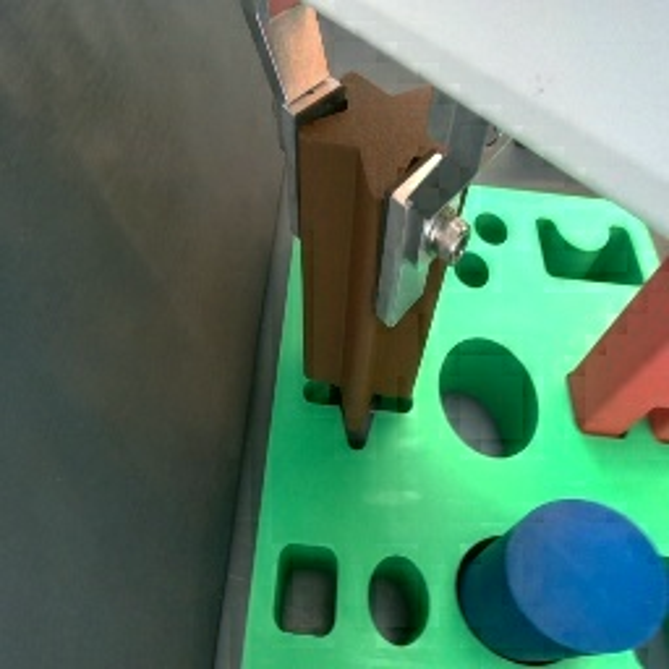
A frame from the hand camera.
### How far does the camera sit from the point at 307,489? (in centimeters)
roughly 19.4 cm

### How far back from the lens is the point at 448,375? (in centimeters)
roughly 24.6 cm

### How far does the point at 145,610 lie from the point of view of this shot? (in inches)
roughly 7.2 in

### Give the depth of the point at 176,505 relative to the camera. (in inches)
roughly 8.1 in

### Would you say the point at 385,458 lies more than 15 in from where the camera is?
no

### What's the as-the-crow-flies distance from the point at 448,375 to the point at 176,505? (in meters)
roughly 0.161 m

